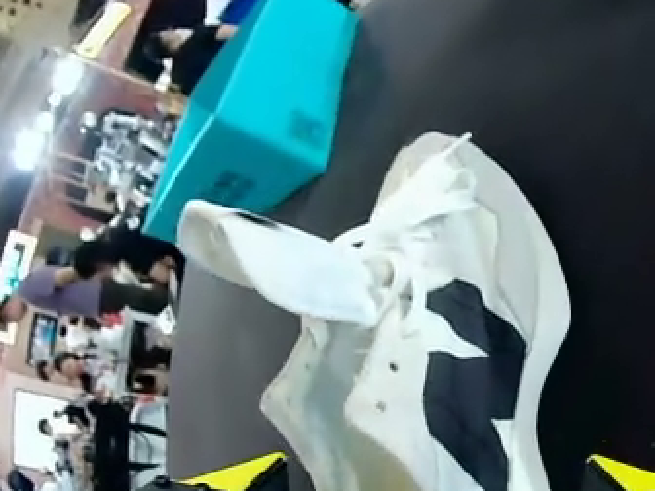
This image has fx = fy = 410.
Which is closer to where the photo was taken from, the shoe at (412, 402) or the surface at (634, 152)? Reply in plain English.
The shoe at (412, 402) is in front.
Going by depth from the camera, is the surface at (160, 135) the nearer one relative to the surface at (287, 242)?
No
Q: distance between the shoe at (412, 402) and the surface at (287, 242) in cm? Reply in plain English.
Just about 7.1 centimetres.
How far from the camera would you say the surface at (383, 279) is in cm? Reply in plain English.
That's 16.6 centimetres.
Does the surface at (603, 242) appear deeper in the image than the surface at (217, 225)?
Yes
